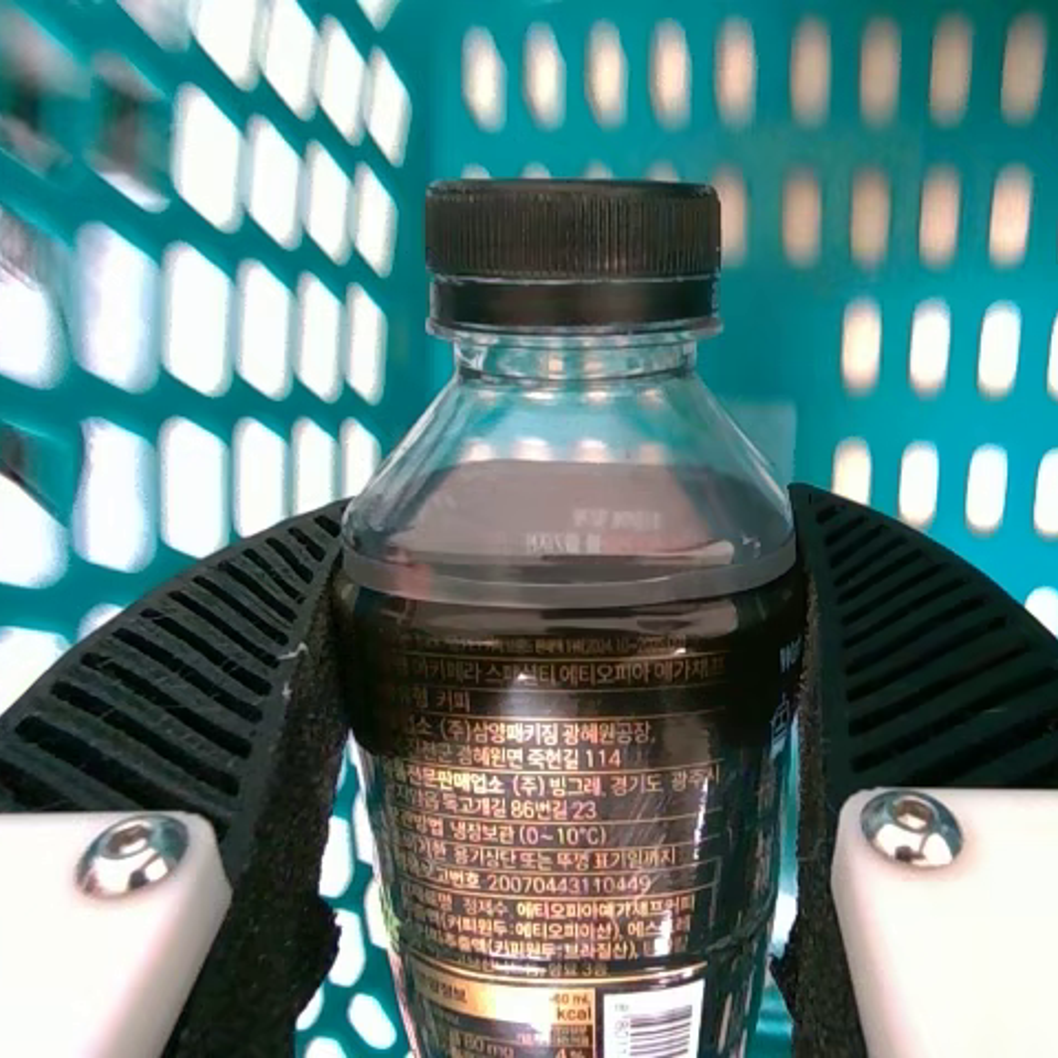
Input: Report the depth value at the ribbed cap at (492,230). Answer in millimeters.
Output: I'd say 97 millimeters.
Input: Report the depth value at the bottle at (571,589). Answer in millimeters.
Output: I'd say 95 millimeters.
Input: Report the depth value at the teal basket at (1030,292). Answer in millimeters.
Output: I'd say 226 millimeters.
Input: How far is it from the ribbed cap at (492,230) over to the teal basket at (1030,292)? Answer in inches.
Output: About 7.0 inches apart.
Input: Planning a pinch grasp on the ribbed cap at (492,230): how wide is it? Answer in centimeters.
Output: I'd put it at 1.1 centimeters.
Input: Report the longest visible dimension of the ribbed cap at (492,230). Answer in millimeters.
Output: 35 millimeters or so.
